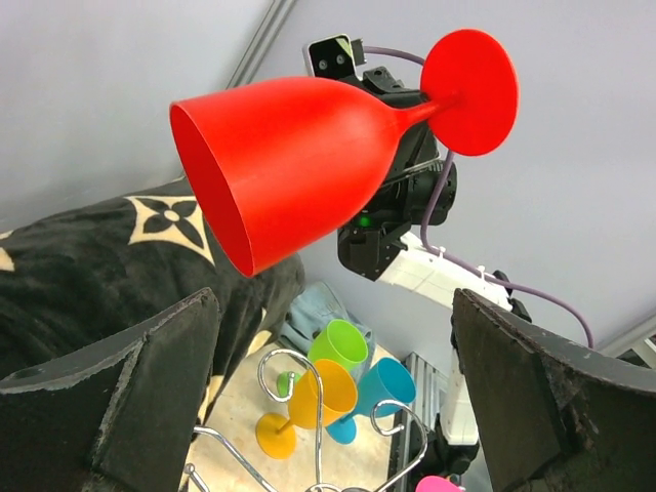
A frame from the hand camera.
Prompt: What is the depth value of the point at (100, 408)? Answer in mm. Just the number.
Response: 76

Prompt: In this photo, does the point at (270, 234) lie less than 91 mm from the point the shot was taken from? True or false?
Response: false

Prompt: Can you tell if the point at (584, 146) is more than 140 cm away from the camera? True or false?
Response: false

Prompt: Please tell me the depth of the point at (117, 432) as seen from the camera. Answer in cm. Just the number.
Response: 8.2

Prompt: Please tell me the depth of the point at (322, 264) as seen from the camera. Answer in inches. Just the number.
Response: 39.4

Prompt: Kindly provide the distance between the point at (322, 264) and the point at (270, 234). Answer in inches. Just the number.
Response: 33.1

